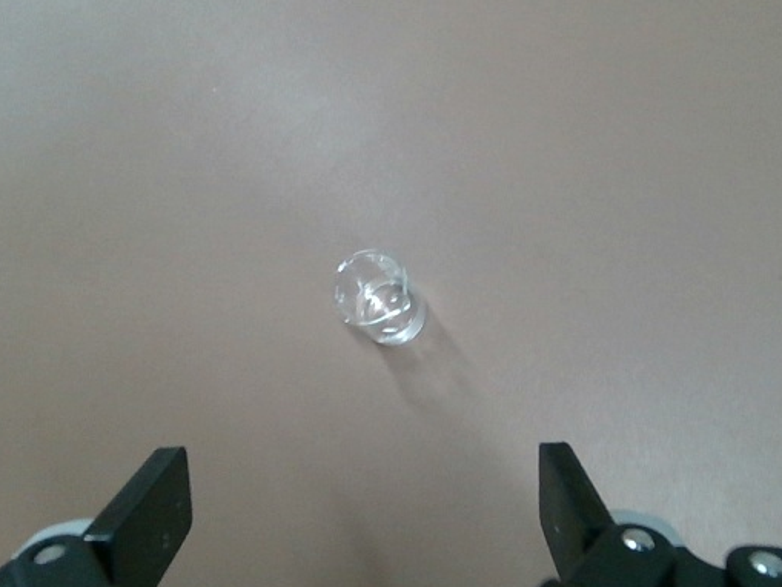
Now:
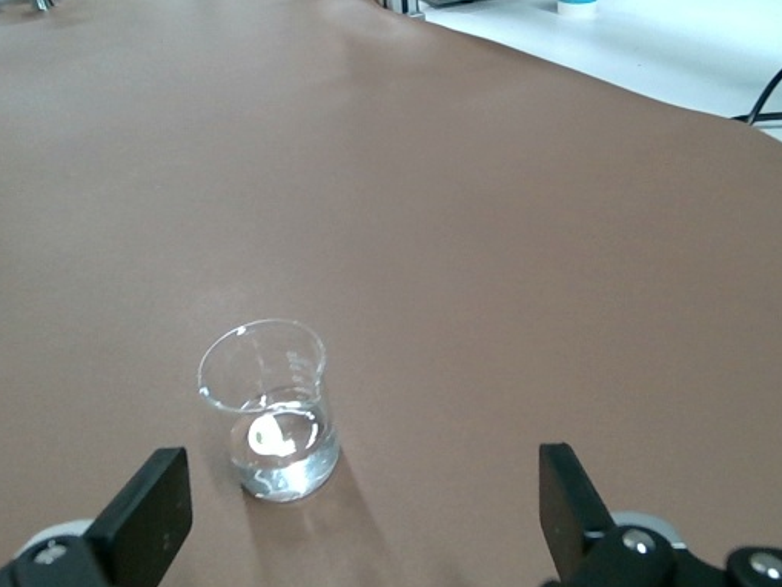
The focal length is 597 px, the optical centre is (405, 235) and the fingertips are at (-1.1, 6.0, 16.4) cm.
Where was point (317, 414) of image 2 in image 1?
[409, 296]
